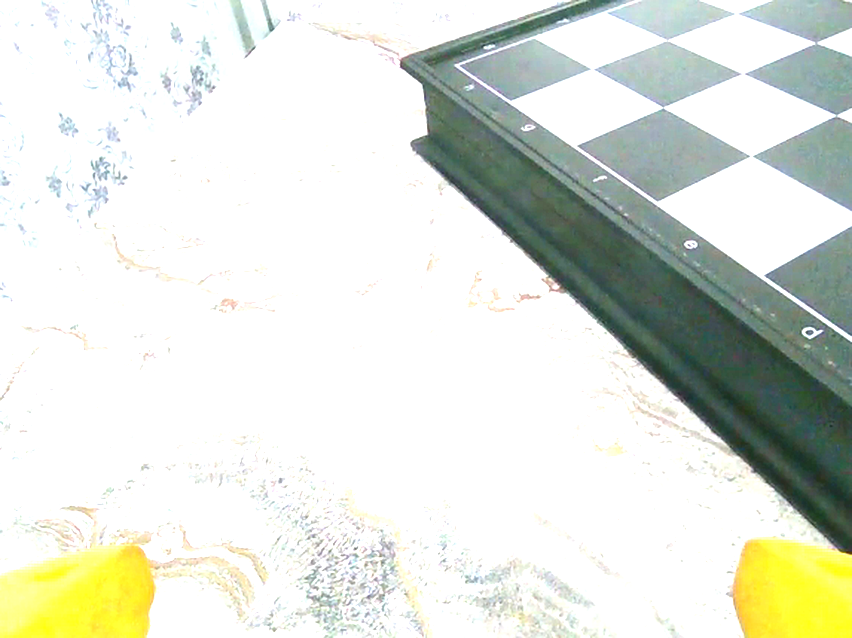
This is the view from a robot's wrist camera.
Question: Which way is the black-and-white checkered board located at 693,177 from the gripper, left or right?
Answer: right

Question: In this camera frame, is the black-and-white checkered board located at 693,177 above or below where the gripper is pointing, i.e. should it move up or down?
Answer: up

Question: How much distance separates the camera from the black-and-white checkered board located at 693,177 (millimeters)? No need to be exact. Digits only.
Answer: 183

